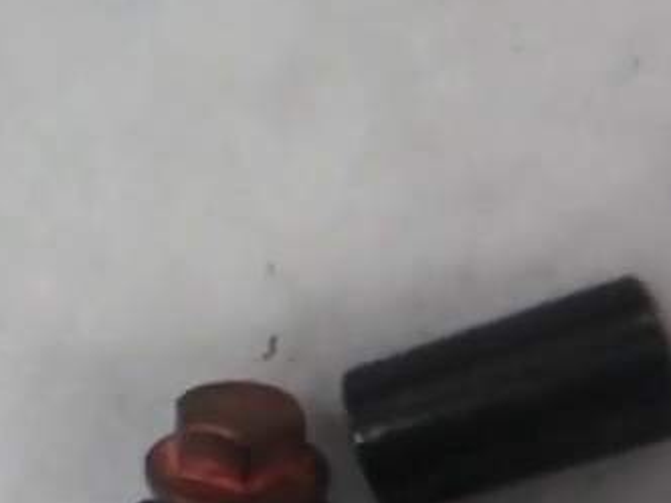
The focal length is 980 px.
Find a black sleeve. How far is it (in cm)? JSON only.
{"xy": [520, 392], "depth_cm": 10.3}
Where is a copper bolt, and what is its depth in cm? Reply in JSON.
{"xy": [235, 451], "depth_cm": 9.9}
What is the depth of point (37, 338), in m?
0.13
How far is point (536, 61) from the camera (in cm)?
11.2
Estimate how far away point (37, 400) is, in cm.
13.1
